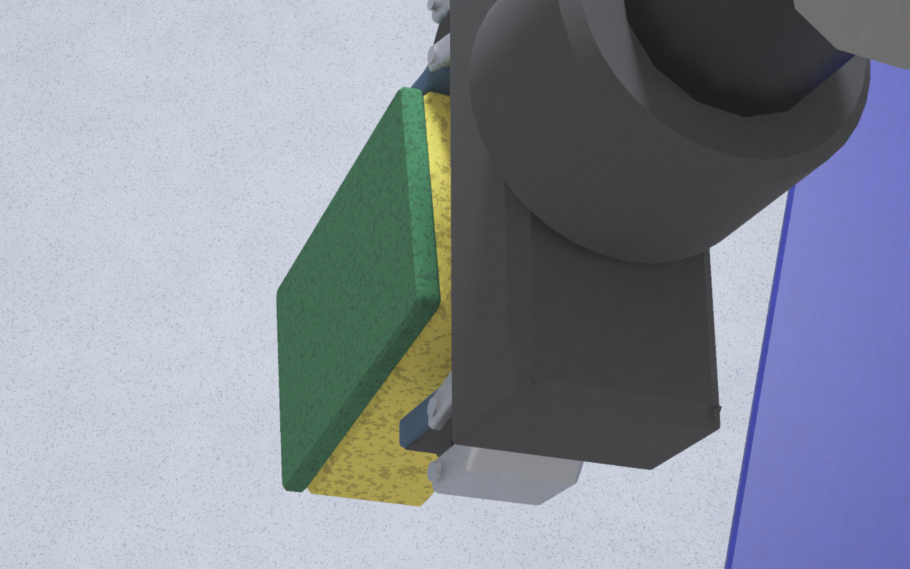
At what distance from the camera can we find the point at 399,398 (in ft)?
1.592

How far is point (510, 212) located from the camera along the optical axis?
400 millimetres

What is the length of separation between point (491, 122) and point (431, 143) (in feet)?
0.284

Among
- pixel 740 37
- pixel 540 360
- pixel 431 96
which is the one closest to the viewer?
pixel 740 37

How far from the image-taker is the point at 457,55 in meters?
0.440

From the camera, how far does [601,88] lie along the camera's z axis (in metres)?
0.361

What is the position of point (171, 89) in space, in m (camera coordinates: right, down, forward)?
(-0.265, -0.182, 1.851)

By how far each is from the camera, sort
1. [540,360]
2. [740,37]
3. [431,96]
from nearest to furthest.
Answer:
[740,37], [540,360], [431,96]

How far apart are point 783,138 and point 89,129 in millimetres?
1515

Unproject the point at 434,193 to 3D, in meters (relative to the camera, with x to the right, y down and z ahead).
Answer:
(-0.005, -0.021, 0.470)

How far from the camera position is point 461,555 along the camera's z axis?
5.225 ft

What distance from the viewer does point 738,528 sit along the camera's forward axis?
2.519 feet

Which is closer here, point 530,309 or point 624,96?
point 624,96

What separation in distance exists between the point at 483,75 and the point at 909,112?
519 mm

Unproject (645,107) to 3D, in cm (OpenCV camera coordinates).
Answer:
(3.5, -3.2, 36.0)

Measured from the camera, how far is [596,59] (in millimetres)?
361

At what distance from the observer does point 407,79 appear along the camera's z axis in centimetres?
185.4

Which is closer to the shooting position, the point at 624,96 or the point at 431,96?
the point at 624,96

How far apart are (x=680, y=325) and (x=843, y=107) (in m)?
0.056

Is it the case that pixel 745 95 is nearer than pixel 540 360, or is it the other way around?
pixel 745 95

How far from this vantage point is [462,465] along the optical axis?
428 mm

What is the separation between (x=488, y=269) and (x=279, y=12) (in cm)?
152.8

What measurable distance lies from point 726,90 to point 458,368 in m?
0.088
